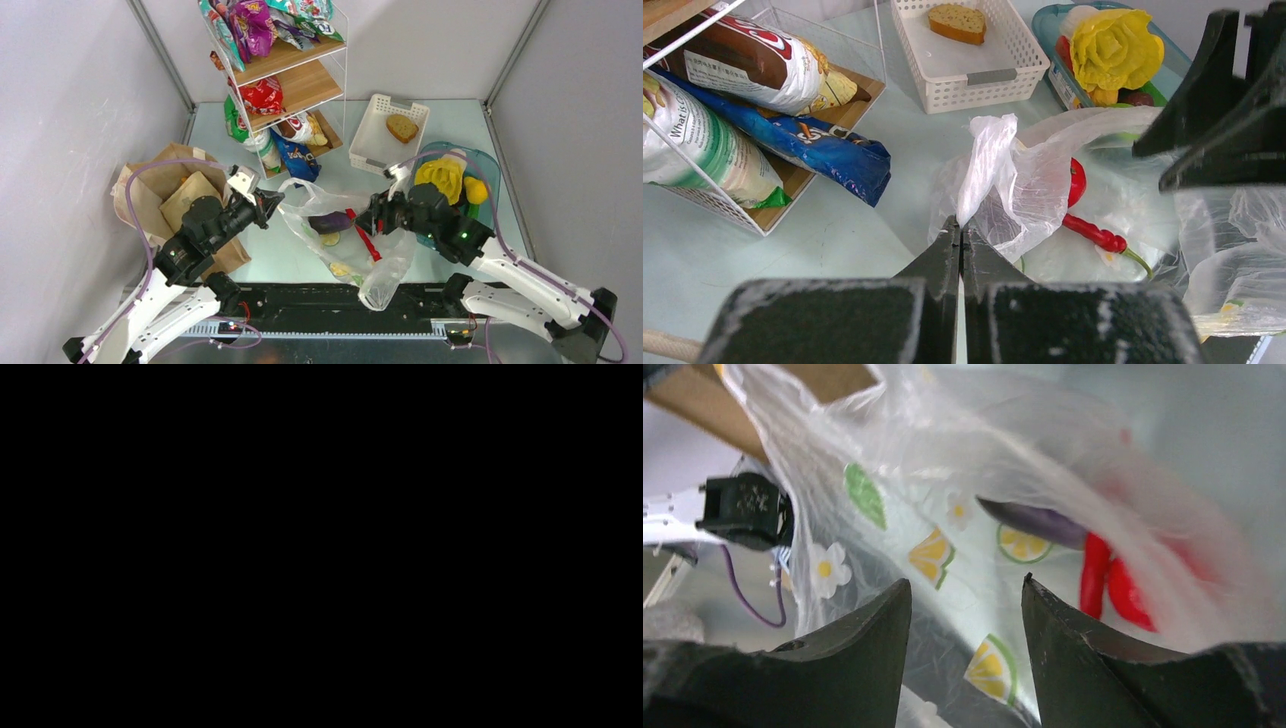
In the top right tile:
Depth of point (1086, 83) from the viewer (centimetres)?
51.7 cm
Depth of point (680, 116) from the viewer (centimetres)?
28.3 cm
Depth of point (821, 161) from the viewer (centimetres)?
33.6 cm
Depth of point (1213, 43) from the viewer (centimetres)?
24.4 cm
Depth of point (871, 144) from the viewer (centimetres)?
44.3 cm
